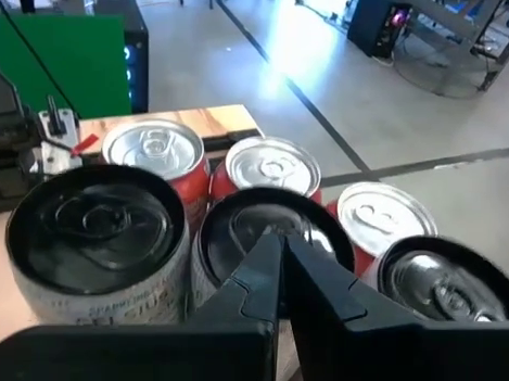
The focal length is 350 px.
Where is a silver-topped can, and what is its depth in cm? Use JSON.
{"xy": [381, 215], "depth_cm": 19.3}
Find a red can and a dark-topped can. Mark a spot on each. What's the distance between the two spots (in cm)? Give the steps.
Red can: pixel (268, 162), depth ≈ 20.4 cm
Dark-topped can: pixel (99, 231), depth ≈ 11.3 cm
Difference across the image ≈ 6.5 cm
Depth difference = 20.4 − 11.3 = 9.1 cm
Total distance = √(difference across the image² + depth difference²) = √(6.5² + 9.1²) = 11.2 cm
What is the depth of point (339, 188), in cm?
185.5
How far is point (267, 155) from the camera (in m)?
0.208
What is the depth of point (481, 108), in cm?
279.6
